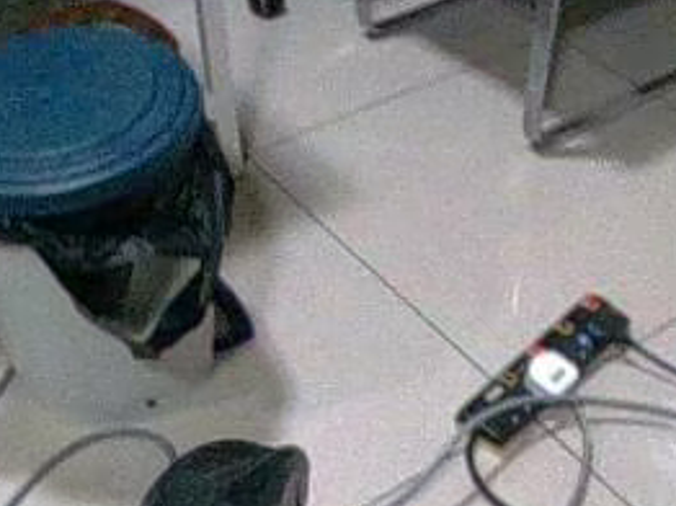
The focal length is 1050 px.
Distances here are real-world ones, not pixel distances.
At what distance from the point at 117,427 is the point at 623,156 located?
0.698 metres

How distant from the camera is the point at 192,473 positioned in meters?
0.083

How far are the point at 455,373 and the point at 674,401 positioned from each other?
0.728ft

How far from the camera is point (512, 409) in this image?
3.255ft

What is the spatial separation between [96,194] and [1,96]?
0.450 feet

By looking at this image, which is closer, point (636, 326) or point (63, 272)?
point (63, 272)

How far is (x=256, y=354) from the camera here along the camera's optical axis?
3.573ft

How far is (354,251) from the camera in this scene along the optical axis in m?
1.199

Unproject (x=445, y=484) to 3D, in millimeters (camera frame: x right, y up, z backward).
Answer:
(99, -215, -960)

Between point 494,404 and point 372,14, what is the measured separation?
2.436 ft

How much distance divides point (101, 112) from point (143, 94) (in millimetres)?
38

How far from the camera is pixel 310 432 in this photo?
3.318ft

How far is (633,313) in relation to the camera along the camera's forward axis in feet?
3.661

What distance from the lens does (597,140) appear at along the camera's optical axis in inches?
52.67

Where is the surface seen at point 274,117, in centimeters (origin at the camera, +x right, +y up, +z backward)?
(-8.0, 17.0, -139.5)

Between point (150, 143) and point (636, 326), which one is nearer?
point (150, 143)

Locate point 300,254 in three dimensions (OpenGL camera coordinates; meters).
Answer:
(-0.042, -0.004, -1.199)

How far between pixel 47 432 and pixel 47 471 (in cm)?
4.7

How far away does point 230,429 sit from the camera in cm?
101.7

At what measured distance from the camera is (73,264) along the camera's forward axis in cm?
86.5
